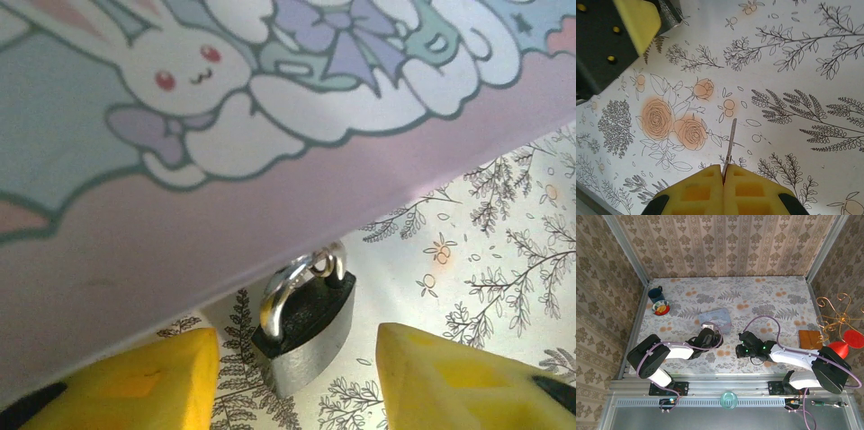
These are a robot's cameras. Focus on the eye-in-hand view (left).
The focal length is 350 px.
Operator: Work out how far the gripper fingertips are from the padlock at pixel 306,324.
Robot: 0.006 m
